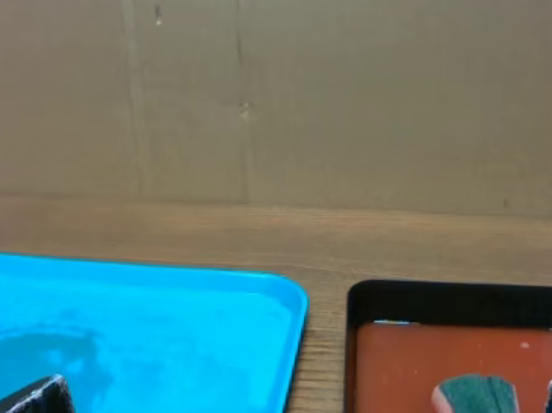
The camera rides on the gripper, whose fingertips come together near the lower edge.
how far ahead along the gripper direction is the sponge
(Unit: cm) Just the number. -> 15.8
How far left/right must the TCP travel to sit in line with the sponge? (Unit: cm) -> 10.2 to the right
